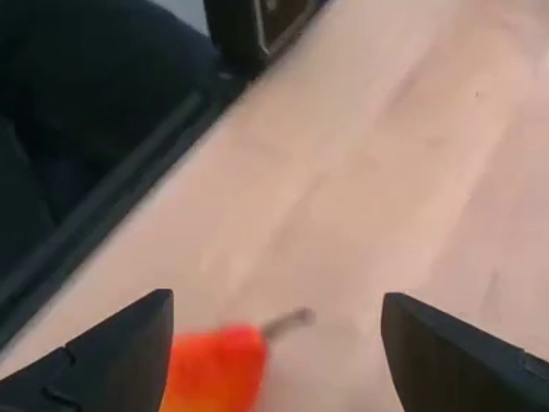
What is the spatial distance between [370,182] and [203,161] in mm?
68

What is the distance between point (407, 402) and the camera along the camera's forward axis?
0.307ft

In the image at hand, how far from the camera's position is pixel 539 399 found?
0.06m

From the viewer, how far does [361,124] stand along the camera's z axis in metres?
0.20

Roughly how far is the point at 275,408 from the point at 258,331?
0.03 m

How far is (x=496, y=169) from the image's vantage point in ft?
0.61

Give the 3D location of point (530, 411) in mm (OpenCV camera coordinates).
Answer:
(33, 26, 61)

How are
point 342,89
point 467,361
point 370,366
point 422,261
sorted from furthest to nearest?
1. point 342,89
2. point 422,261
3. point 370,366
4. point 467,361

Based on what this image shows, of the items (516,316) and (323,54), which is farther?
(323,54)

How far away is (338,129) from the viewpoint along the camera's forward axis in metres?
0.20

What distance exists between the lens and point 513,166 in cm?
18.8

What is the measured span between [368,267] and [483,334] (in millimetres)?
82

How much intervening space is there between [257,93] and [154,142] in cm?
5.2

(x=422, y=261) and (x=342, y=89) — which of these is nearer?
(x=422, y=261)

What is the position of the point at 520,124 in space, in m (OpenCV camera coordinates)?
(0.100, -0.033, 0.200)

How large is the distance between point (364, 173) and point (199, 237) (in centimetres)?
6.9

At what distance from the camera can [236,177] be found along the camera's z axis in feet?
0.62

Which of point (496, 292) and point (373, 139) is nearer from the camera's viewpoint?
point (496, 292)

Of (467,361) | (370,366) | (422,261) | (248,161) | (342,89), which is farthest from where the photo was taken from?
(342,89)

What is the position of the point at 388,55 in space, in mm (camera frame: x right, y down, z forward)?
(53, -70, 227)

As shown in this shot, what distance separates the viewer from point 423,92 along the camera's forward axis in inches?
8.37

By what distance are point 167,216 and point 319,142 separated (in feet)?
0.23

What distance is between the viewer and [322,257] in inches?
6.62
